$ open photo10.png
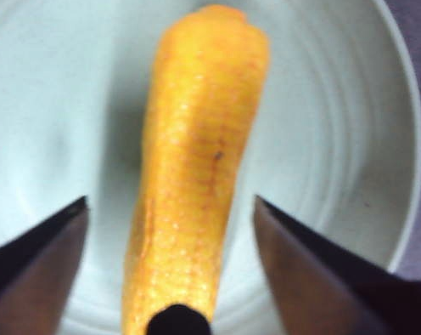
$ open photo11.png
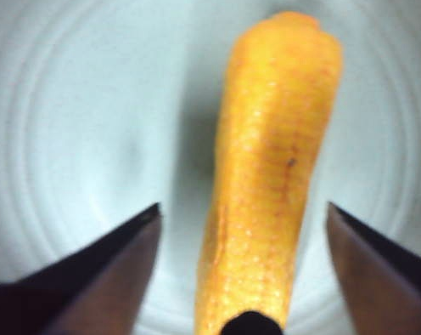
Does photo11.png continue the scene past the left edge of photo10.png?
Yes

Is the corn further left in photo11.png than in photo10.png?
No

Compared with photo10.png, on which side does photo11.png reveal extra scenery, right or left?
Left

